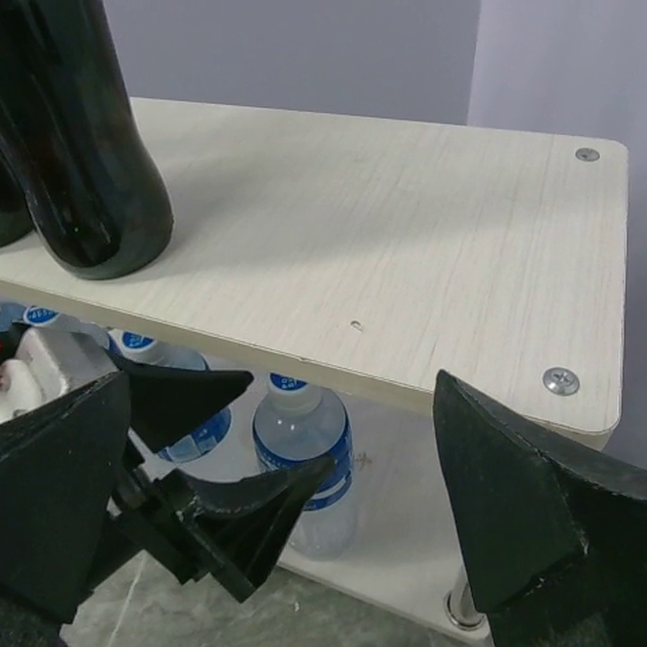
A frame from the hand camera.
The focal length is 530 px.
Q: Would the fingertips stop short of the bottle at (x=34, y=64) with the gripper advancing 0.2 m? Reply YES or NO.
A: NO
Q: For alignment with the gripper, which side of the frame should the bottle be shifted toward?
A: right
